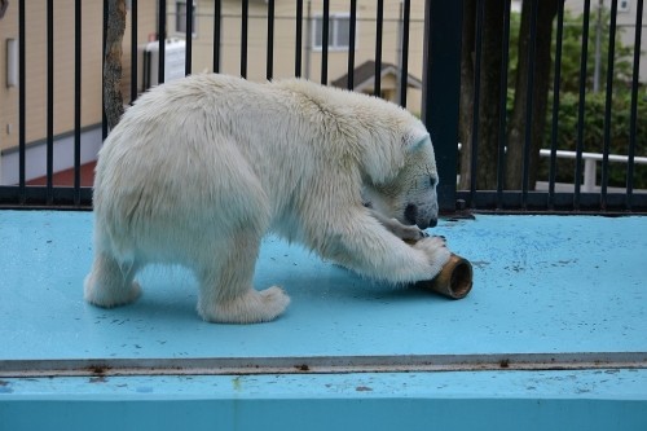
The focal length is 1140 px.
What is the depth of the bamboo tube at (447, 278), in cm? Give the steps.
Endpoints: (428, 291), (466, 259)
Physical span ~ 19.5 cm
Span in pixels = sqrt((466 - 428)**2 + (291 - 259)**2) = 50 px
Depth = focal length * physical span / span in pixels = 1140 * 19.5 / 50 = 444.6 cm
